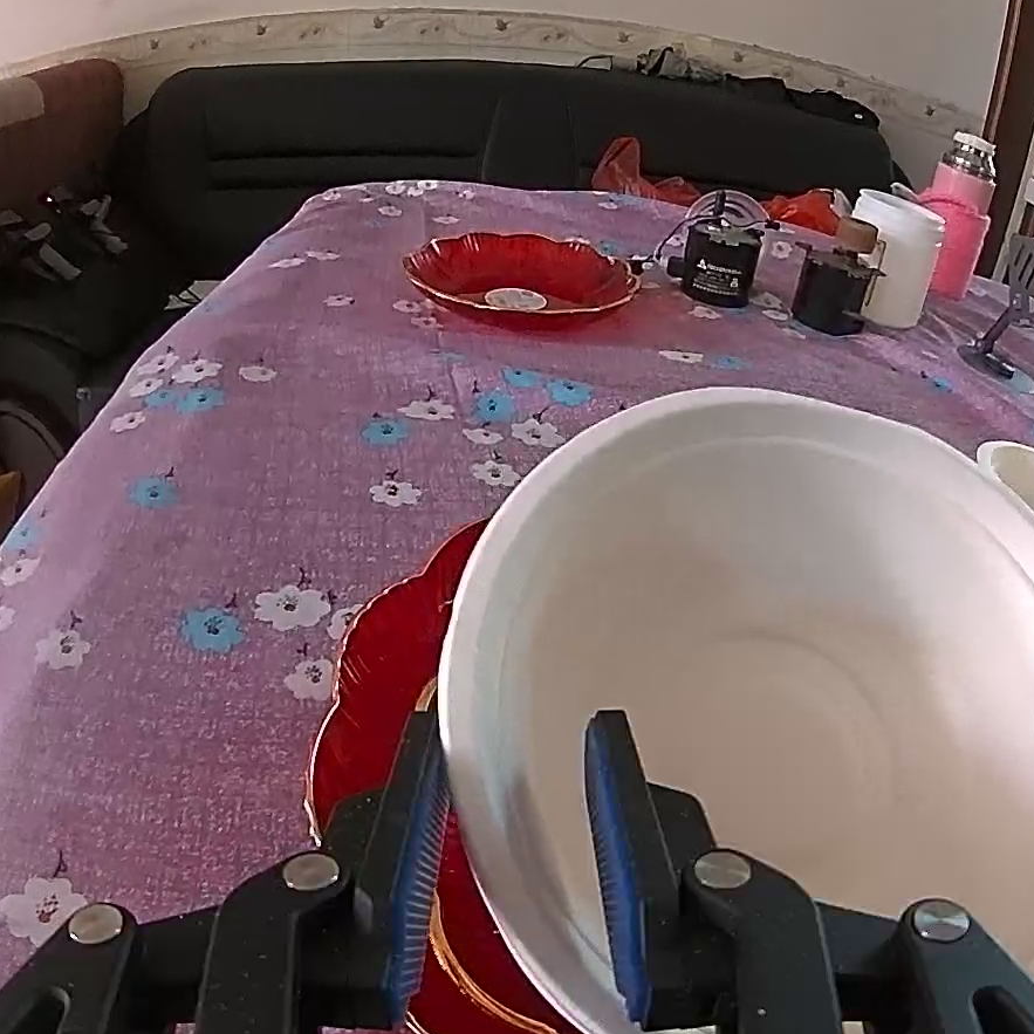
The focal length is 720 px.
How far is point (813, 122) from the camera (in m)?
1.394
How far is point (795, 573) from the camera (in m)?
0.169
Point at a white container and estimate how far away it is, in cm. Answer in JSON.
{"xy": [832, 629], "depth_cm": 16.8}
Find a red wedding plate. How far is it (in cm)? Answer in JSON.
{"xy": [520, 280], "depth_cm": 51.6}
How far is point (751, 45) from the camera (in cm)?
143.7
